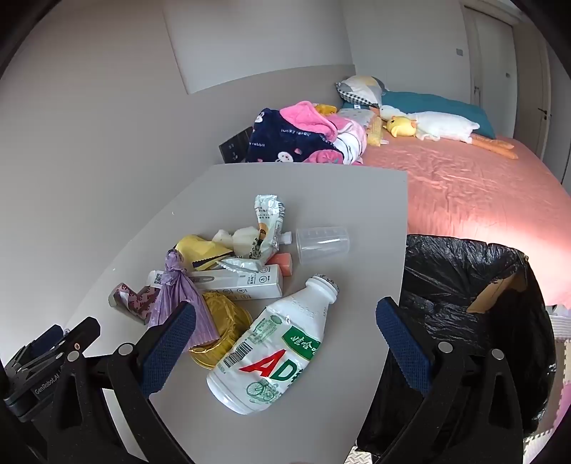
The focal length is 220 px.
Does the camera see point (376, 305) from a shorter distance than point (415, 73)? (yes/no)
Yes
Depth to point (134, 157), please. Roughly is fine.
361 mm from the camera.
Say the depth of point (431, 181). Roughly is fine.
Roughly 785 mm.
Estimate, in the real 3D scene, the distance from point (376, 305) to point (256, 152). Roughly is fine.
Estimated: 568 mm.
Could you tell me how far apart point (415, 73) and point (224, 213) really are? Roughly is fine.
2900 mm
How much distance separates the camera from point (224, 213)? Roughly is fine.
Roughly 375 mm.
